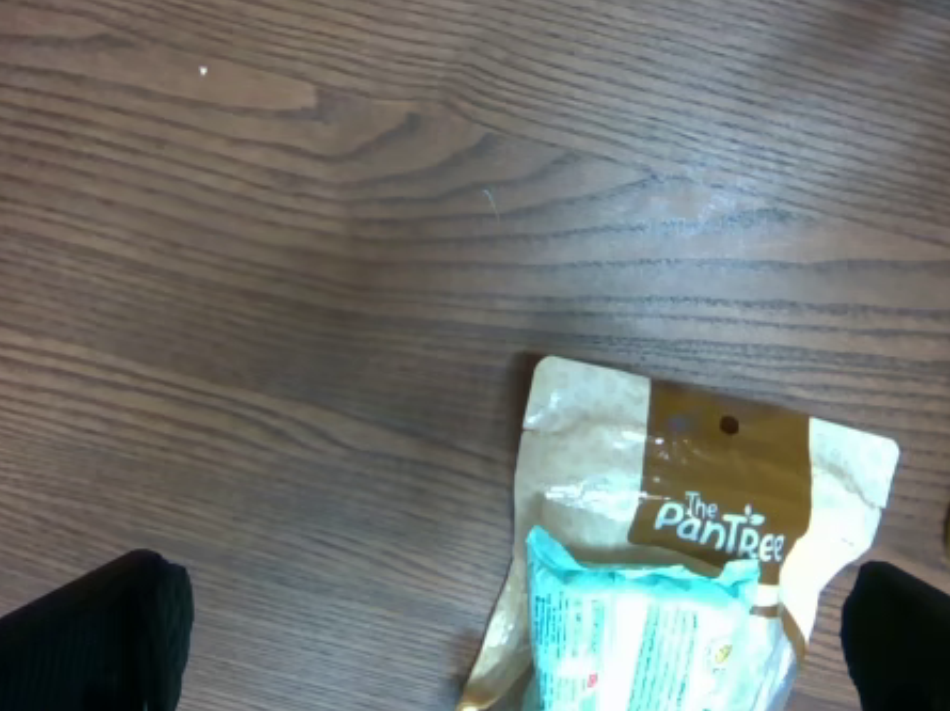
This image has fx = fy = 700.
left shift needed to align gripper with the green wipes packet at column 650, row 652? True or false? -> False.
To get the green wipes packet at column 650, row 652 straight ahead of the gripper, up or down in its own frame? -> Down.
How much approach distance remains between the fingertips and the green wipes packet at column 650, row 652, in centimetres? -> ~9.2 cm.
